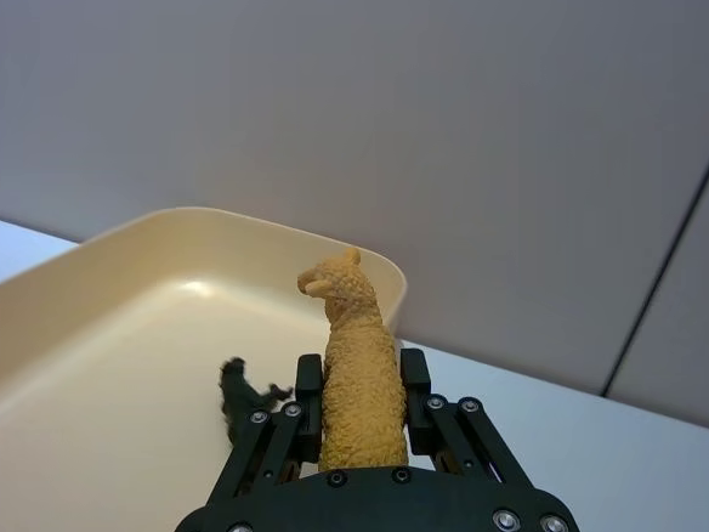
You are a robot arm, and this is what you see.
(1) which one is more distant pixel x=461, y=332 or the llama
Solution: Pixel x=461, y=332
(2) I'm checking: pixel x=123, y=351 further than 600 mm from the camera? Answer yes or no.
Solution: No
